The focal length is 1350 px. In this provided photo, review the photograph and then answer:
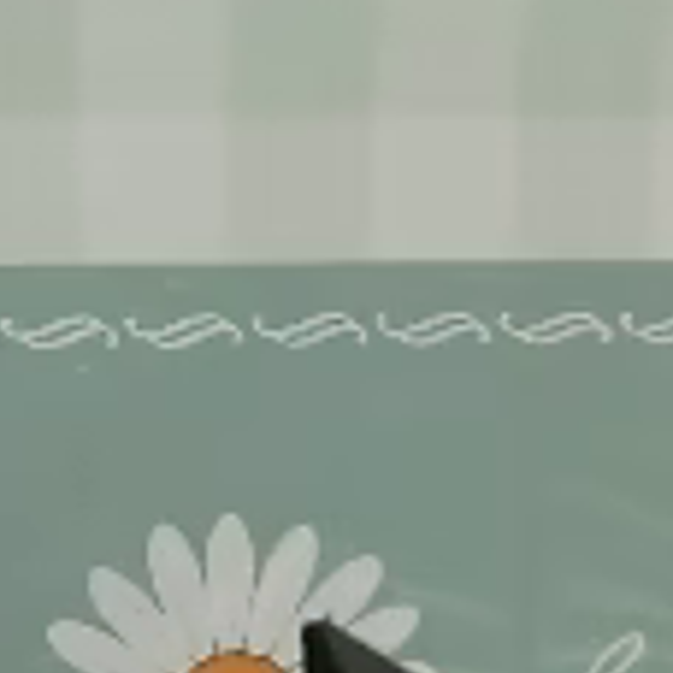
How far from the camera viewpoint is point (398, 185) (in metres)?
0.410

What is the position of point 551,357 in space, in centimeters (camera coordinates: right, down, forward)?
(6.5, 0.7, 42.8)

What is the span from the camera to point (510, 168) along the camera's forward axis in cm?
41.7

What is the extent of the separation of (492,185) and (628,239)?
0.149 feet

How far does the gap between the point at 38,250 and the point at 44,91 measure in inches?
1.79

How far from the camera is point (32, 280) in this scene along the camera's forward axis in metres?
0.388

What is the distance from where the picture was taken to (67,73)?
1.257 feet

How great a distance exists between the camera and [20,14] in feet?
1.240

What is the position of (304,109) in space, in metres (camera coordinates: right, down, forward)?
(-0.010, -0.066, 0.400)

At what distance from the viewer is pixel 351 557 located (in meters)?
0.423

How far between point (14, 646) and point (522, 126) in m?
0.218

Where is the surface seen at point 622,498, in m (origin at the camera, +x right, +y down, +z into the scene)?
(0.088, 0.051, 0.440)

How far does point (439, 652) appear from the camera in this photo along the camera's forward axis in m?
0.433

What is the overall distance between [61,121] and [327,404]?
0.380 feet

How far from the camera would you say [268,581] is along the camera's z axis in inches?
16.44

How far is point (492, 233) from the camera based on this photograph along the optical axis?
41.8 cm

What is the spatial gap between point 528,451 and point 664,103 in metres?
0.111
